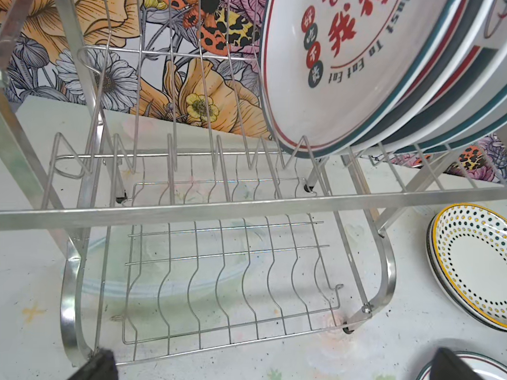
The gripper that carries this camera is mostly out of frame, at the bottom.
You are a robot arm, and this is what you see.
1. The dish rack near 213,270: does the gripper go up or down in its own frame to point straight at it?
Down.
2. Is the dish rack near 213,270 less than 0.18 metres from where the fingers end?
No.
